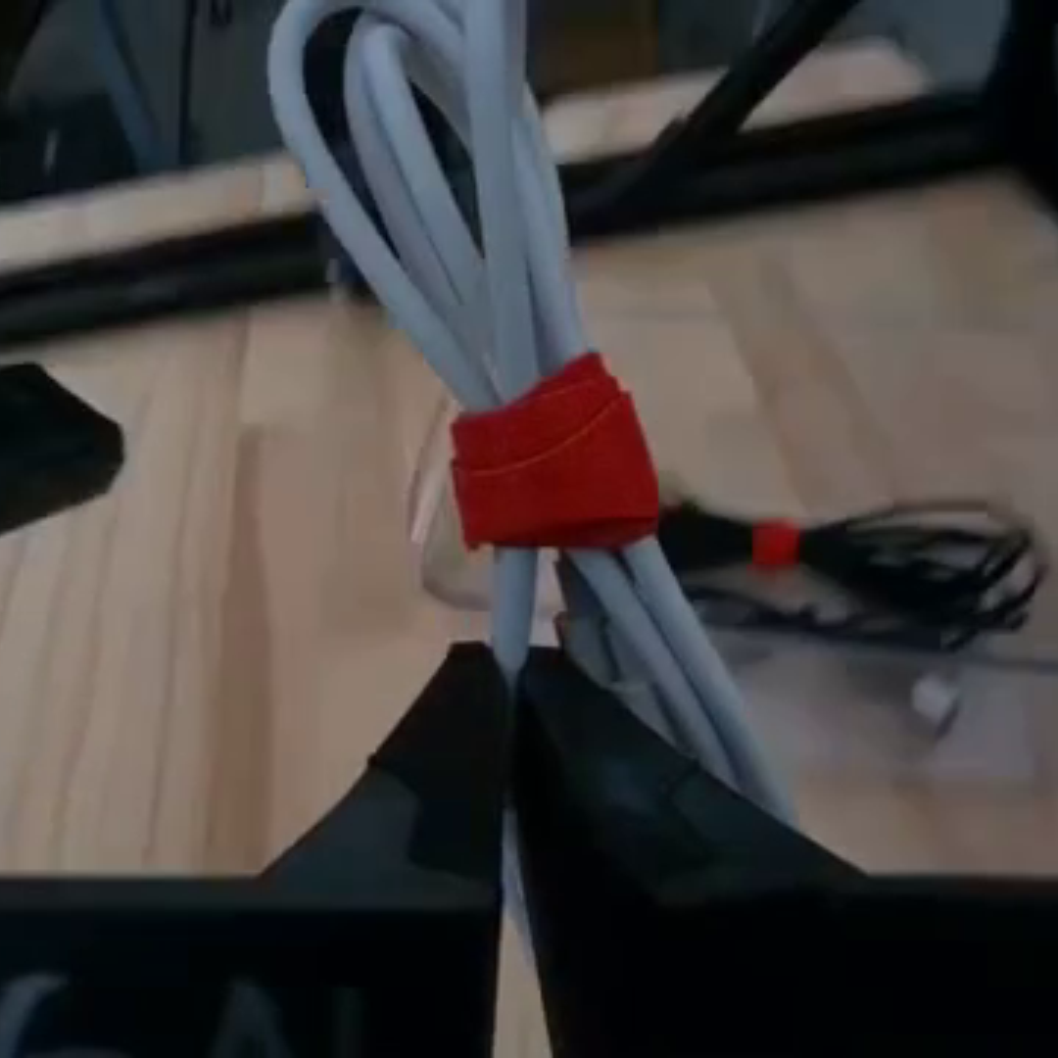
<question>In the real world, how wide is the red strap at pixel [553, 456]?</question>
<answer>2.0 cm</answer>
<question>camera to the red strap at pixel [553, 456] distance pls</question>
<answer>About 9.6 cm.</answer>
